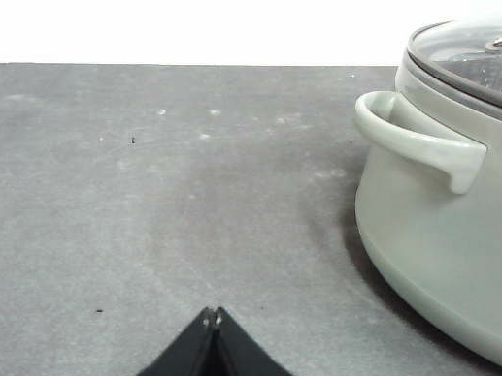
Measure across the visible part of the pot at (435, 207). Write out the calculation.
Real span ≈ 18.9 cm
Opposite edges: (435, 25), (435, 325)
Span in pixels = 325 − 25 = 300 px
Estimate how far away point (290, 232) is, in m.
0.342
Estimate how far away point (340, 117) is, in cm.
54.1
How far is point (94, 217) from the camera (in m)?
0.348
